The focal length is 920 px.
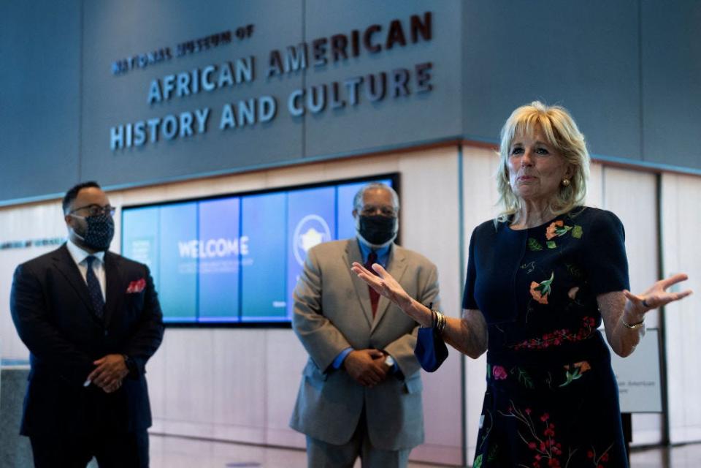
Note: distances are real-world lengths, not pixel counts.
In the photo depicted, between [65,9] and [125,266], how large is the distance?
708 centimetres

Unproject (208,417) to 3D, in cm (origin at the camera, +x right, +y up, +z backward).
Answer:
(-141, -182, -912)

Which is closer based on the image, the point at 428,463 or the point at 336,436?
the point at 336,436

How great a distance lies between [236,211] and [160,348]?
1.85m

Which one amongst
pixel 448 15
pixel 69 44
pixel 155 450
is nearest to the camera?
pixel 448 15

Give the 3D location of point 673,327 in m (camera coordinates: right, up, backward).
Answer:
(3.07, -0.89, -8.74)

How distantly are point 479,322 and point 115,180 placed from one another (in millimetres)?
7899

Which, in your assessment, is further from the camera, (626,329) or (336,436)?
(336,436)

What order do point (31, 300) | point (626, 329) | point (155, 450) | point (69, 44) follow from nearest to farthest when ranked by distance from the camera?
point (626, 329) → point (31, 300) → point (155, 450) → point (69, 44)

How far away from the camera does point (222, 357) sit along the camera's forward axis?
9.02m

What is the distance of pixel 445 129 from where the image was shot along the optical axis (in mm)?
6988

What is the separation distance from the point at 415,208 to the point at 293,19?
214cm

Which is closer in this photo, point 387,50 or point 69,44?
point 387,50

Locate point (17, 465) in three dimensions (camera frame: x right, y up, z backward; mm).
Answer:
(-1822, -1266, -5035)

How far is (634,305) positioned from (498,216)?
0.56 metres

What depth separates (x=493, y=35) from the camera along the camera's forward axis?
7121 millimetres

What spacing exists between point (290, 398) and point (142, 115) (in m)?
3.38

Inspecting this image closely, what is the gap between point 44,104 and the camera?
1055 cm

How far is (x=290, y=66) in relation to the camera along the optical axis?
8.22 m

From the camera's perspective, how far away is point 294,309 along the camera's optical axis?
14.4 feet

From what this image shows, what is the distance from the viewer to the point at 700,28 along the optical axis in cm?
878

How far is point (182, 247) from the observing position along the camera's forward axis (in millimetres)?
9430

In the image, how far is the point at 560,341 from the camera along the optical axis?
2.19 metres
